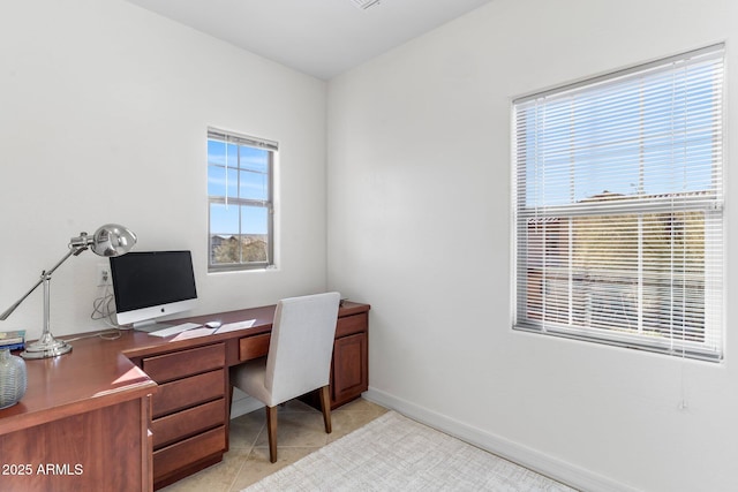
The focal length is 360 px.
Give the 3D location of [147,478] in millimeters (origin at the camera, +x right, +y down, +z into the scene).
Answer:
(-848, 890, 1381)

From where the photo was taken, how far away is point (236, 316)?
8.41 ft

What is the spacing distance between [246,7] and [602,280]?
2.65 m

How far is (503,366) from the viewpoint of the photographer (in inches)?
86.9

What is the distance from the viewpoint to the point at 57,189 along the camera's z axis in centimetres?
200

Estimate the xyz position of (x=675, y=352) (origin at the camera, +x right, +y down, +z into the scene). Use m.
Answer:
(1.42, 0.49, 1.67)

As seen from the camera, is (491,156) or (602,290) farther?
(491,156)

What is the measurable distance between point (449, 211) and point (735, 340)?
1513 mm

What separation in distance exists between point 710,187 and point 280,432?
2.76 metres

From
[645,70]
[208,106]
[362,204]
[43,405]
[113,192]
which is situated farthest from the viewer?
[362,204]

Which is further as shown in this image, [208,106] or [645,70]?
[208,106]

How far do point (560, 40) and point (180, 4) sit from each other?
7.47ft

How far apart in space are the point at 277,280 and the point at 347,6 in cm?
206

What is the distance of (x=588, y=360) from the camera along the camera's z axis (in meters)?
1.89

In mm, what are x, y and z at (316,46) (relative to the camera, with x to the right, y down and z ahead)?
(-402, -1528, 2768)

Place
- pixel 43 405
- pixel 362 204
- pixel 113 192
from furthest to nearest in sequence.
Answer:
pixel 362 204, pixel 113 192, pixel 43 405

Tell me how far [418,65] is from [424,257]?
1.41 meters

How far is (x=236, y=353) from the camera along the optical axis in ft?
7.23

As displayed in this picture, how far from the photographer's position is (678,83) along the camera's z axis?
5.48 ft

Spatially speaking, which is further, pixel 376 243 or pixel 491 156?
pixel 376 243

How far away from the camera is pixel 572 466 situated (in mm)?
1930

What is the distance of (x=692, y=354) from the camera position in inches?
64.5

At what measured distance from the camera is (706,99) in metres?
1.60
